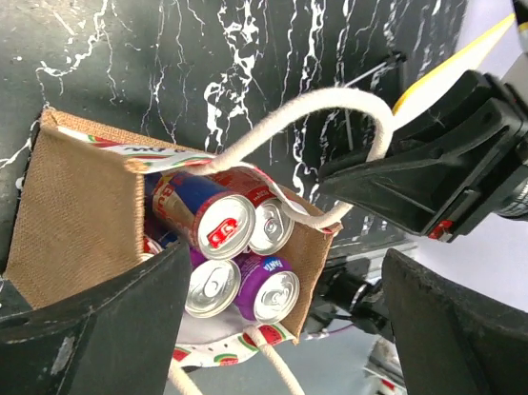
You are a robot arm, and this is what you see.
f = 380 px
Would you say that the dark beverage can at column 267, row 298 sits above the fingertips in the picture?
No.
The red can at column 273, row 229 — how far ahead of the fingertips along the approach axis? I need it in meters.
0.114
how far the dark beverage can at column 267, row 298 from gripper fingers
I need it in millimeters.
193
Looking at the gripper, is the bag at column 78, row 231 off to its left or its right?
left
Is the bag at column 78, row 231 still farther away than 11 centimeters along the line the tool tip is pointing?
No.
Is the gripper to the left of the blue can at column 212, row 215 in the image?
No.
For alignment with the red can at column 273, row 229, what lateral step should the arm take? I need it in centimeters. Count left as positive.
1.3
